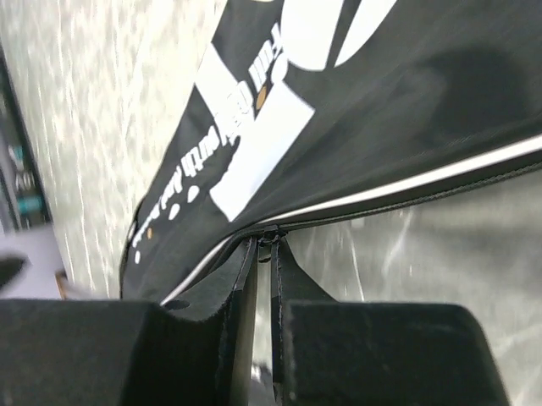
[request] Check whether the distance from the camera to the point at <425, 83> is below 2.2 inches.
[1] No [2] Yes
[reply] 1
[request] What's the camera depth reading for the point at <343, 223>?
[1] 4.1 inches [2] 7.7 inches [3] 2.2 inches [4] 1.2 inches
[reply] 2
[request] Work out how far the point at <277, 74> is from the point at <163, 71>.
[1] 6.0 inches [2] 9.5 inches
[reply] 1
